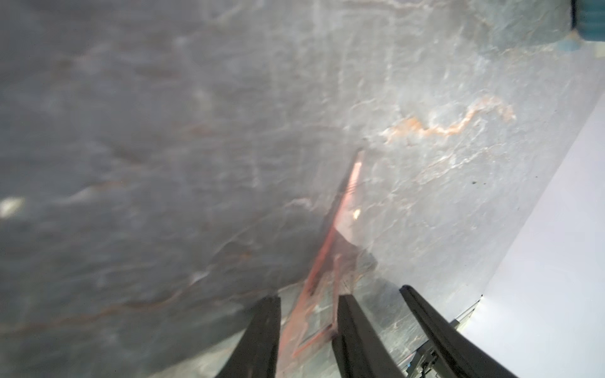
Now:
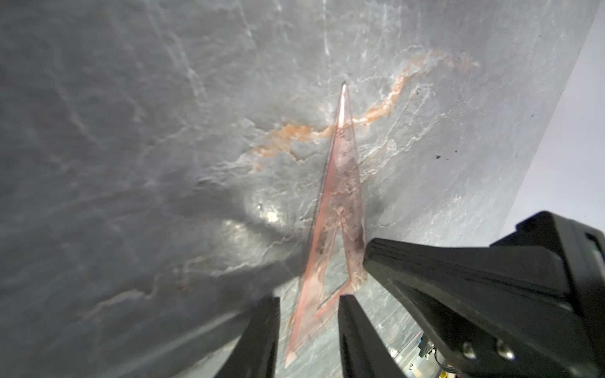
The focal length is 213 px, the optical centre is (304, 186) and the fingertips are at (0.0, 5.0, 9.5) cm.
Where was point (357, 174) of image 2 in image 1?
[429, 171]
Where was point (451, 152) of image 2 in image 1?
[482, 183]
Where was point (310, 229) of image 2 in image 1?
[393, 204]
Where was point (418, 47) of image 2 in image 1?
[487, 91]
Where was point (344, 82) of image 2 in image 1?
[446, 100]
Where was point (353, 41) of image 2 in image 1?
[458, 74]
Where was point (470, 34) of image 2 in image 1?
[517, 93]
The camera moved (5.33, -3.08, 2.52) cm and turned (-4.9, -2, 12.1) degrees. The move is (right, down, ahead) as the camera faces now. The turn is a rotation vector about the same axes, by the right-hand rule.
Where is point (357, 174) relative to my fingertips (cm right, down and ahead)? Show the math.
In image 1: (429, 171)
Lens distortion: small
Corrected for the turn = (429, 171) rotated by (4.9, 2, -12.1) degrees = (433, 124)
Parallax in x = 433 - 357 = 76 px
Pixels from centre = 433 - 304 = 129 px
Depth = (focal length · move right - pixels from centre · move ahead) / parallax = (213 · 5.33 - 129 · 2.52) / 76 = (1135.29 - 325.08) / 76 = 810.21 / 76 = 10.7 cm
Right of the camera = (x - centre x) · depth / focal length = (357 - 304) · 10.7 / 213 = 2.7 cm
Down from the camera = (y - centre y) · depth / focal length = (174 - 186) · 10.7 / 213 = -0.6 cm
From the fingertips = (right, down, depth) - fingertips = (2.7, -0.6, 10.7) - (0.0, 5.0, 9.5) = (2.7, -5.6, 1.2) cm
Between the fingers? no
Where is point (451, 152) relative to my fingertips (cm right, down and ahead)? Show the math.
In image 1: (482, 183)
Lens distortion: small
Corrected for the turn = (482, 183) rotated by (4.9, 2, -12.1) degrees = (491, 125)
Parallax in x = 491 - 451 = 40 px
Pixels from centre = 491 - 304 = 187 px
Depth = (focal length · move right - pixels from centre · move ahead) / parallax = (213 · 5.33 - 187 · 2.52) / 40 = (1135.29 - 471.24) / 40 = 664.05 / 40 = 16.6 cm
Right of the camera ≈ 11.5 cm
Down from the camera ≈ -2.5 cm
From the fingertips = (right, down, depth) - fingertips = (11.5, -2.5, 16.6) - (0.0, 5.0, 9.5) = (11.5, -7.5, 7.1) cm
Between the fingers? no
